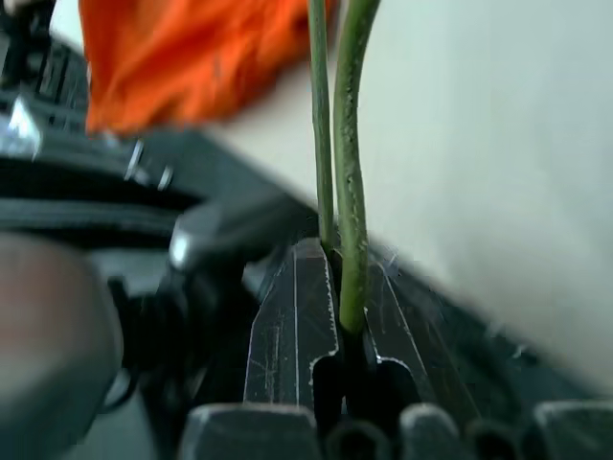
- the spot at (x=187, y=112) vs the spot at (x=248, y=44) depth delta: 5 cm
- the spot at (x=102, y=123) vs the spot at (x=84, y=277) depth delta: 9 cm
- the spot at (x=107, y=351) vs the spot at (x=578, y=180) depth delta: 12 cm
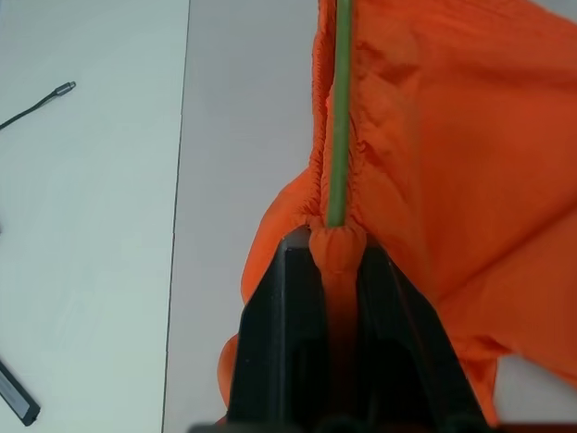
- the spot at (x=190, y=313) vs the spot at (x=510, y=55) depth delta: 5 cm
- the spot at (x=142, y=86) vs the spot at (x=109, y=287) depth delta: 8 cm
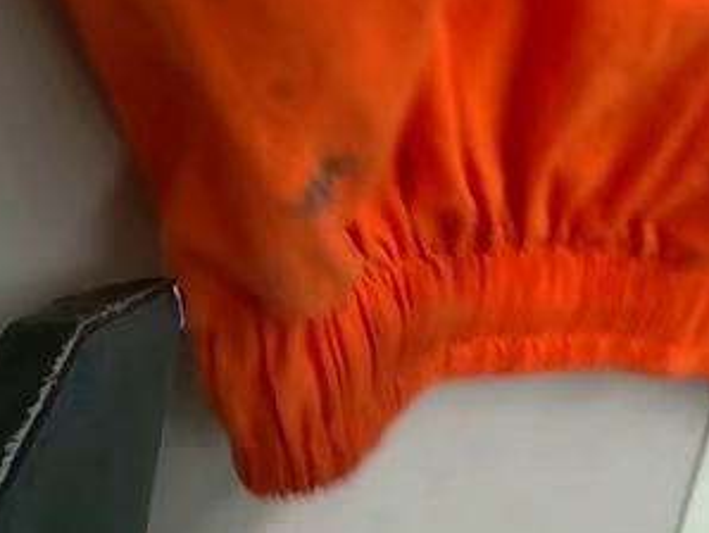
- the spot at (x=486, y=134) vs the spot at (x=289, y=108) depth delta: 3 cm
